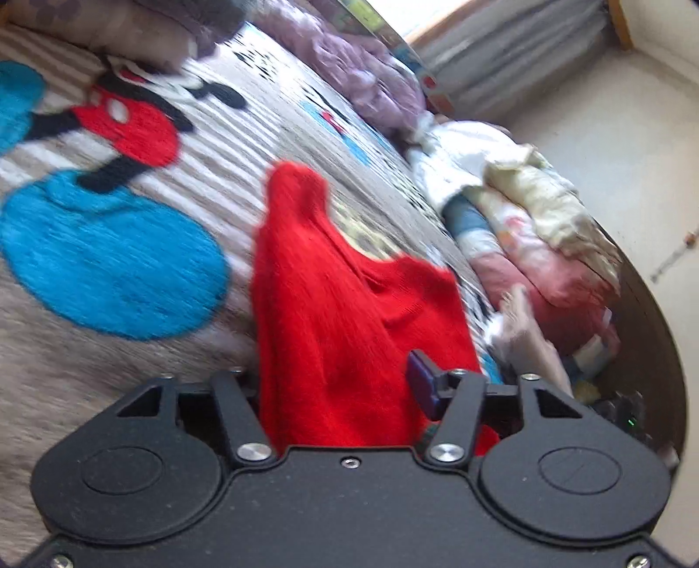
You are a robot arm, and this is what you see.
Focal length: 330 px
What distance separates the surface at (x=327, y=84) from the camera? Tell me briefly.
The distance between the lens and the surface at (x=327, y=84) is 99.8 cm.
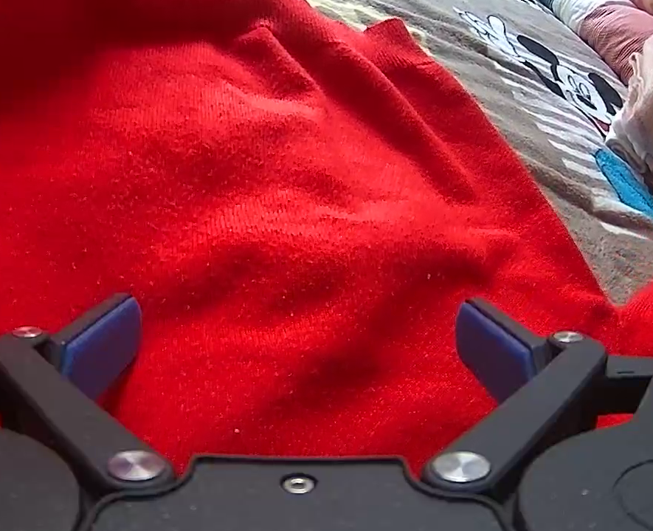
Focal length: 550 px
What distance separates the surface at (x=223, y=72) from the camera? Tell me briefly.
The distance between the lens and the surface at (x=223, y=72) is 23.6 cm.
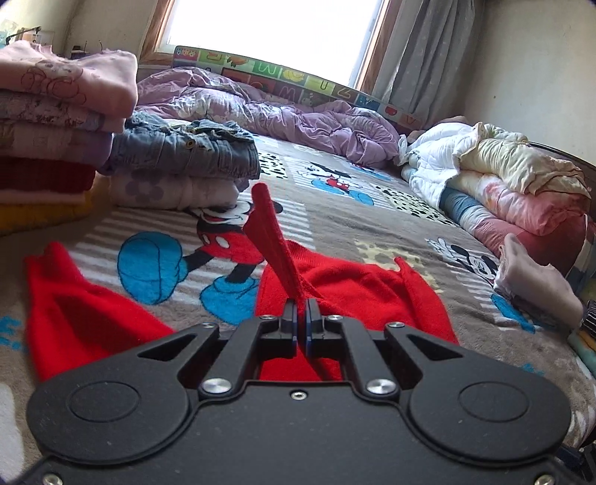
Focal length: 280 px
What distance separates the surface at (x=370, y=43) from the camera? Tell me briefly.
The distance between the lens and the surface at (x=370, y=43) is 148.2 cm.
